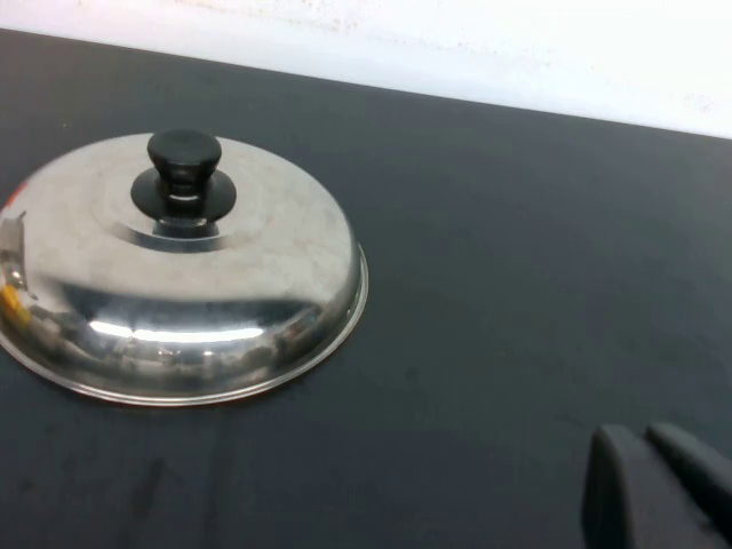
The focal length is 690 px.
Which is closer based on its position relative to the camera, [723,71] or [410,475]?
[410,475]

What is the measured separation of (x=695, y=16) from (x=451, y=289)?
388 mm

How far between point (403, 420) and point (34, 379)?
0.585 feet

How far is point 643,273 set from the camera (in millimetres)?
496

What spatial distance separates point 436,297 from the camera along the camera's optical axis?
1.420 ft

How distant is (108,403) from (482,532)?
7.19 inches

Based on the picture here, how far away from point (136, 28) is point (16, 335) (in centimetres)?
37.1

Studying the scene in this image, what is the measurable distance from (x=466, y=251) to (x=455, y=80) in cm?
24.5

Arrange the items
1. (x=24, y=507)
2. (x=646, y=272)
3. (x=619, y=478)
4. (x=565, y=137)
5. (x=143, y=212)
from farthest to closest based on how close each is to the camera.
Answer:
(x=565, y=137) → (x=646, y=272) → (x=143, y=212) → (x=24, y=507) → (x=619, y=478)

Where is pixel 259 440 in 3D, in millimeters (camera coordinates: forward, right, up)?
(328, -49, -72)

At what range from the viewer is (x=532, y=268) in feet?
1.565

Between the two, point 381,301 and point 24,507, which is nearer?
point 24,507

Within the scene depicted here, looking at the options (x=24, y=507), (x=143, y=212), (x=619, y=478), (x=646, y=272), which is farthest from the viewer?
(x=646, y=272)

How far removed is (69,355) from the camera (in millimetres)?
331

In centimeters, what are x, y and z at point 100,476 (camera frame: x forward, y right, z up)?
(29.9, -11.3, -8.0)

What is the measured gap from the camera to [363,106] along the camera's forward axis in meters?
0.608

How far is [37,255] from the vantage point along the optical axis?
350 millimetres

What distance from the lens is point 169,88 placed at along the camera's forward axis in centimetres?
56.0

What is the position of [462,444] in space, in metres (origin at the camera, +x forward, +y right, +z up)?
(0.352, 0.050, -0.078)

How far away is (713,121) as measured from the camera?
69.1 centimetres

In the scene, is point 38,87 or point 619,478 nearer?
point 619,478

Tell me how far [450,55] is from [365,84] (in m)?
0.081

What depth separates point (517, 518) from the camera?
1.067 feet
